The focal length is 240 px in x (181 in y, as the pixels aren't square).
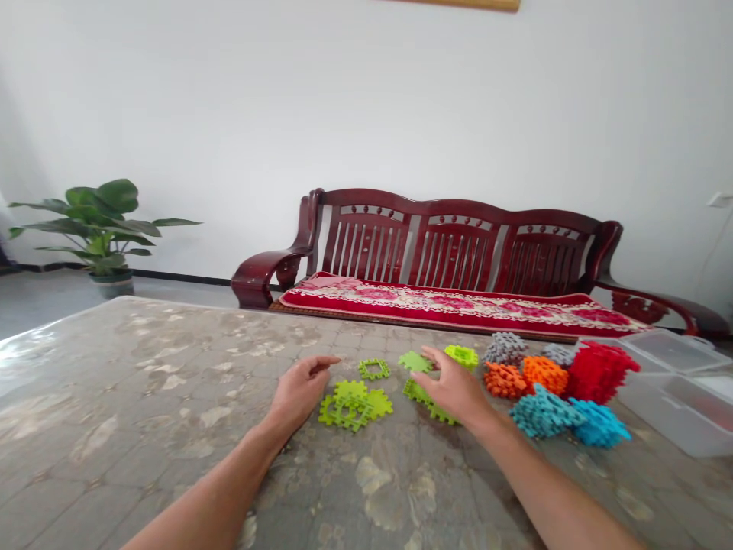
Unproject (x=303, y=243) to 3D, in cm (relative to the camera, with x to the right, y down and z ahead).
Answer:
(-33.6, -23.3, 133.4)

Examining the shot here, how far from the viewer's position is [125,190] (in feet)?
4.32

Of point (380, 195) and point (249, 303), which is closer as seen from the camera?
point (249, 303)

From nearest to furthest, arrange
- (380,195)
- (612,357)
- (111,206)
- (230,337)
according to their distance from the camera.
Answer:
(612,357)
(230,337)
(380,195)
(111,206)

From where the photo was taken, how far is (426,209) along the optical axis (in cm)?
127.8

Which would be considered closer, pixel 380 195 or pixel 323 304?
pixel 323 304

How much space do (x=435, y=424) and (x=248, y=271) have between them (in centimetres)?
82.0

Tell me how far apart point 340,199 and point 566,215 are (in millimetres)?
1266

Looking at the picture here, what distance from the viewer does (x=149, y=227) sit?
4.267 feet

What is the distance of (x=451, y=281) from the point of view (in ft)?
4.47

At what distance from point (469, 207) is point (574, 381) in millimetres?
1173

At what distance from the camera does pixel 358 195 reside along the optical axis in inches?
50.04

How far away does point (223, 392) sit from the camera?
39.5 cm

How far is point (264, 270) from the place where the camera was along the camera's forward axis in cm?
90.6

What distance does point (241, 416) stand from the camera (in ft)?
1.18

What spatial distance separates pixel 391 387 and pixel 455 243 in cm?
112.9

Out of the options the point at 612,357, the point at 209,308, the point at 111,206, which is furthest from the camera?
the point at 111,206

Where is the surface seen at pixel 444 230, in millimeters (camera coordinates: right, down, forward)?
(443, -337, 1323)

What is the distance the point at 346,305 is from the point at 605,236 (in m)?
1.45

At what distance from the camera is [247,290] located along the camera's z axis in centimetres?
89.0

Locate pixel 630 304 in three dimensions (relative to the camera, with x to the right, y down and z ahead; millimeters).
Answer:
(1286, 191, 1074)

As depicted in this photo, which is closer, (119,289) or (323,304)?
(323,304)

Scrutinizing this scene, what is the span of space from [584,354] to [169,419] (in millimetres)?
633
